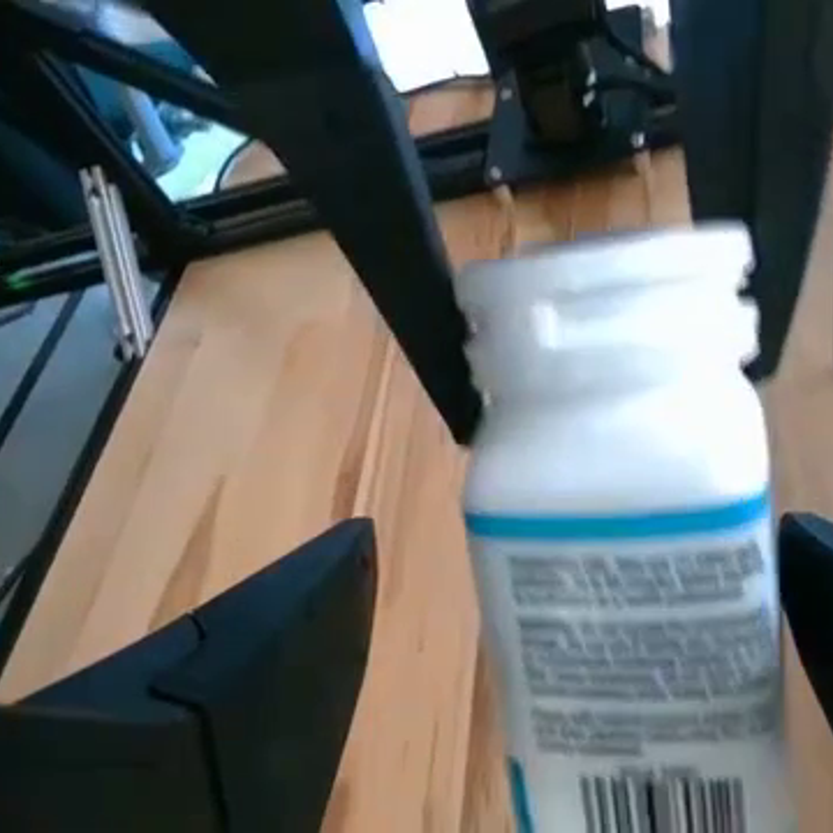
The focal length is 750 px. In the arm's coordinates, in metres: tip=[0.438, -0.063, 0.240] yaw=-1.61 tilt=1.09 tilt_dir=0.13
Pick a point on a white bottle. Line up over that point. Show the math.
White bottle: at (618, 482)
Spot straight below the gripper: (589, 546)
Error right in the image ≈ 0.011 m
Error up in the image ≈ -0.013 m, ignoring height (the point only appears above the landing spot because of the viewpoint)
Image right, in the arm's axes = (cos(yaw), sin(yaw)) = (cos(-1.61), sin(-1.61)) = (-0.039, -0.999)
Image up, in the arm's axes = (-sin(yaw), cos(yaw)) = (0.999, -0.039)
Move = error right × image right + error up × image up = 0.011 × (-0.039, -0.999) + (-0.013) × (0.999, -0.039) = (-0.013, -0.010) m
Target = tip + move = (0.438, -0.063) + (-0.013, -0.010) = (0.425, -0.073) m
Length of the move = √((-0.013)² + (-0.010)²) = 0.016 m
Already lined up (within 0.02 m)? 0.016 < 0.02, so yes
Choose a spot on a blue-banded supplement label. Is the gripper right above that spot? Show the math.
Blue-banded supplement label: at (628, 598)
Spot straight below the gripper: (589, 546)
Error right in the image ≈ 0.009 m
Error up in the image ≈ -0.020 m
Image right, in the arm's axes = (cos(yaw), sin(yaw)) = (cos(-1.61), sin(-1.61)) = (-0.039, -0.999)
Image up, in the arm's axes = (-sin(yaw), cos(yaw)) = (0.999, -0.039)
Move = error right × image right + error up × image up = 0.009 × (-0.039, -0.999) + (-0.020) × (0.999, -0.039) = (-0.020, -0.008) m
Target = tip + move = (0.438, -0.063) + (-0.020, -0.008) = (0.418, -0.071) m
Length of the move = √((-0.020)² + (-0.008)²) = 0.022 m
Lined up (within 0.02 m)? 0.022 ≥ 0.02, so no
